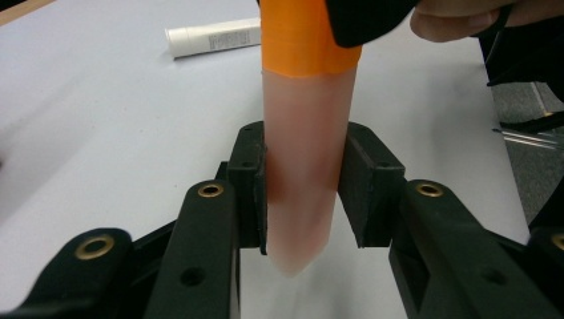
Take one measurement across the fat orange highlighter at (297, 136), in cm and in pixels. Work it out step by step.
Physical size ≈ 2.4 cm
Edges: (265, 137), (345, 136)
Apparent size = √((345 - 265)² + (137 - 136)²) = 80 px
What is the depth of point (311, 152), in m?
0.084
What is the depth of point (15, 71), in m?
0.261
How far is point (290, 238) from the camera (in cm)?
9.9
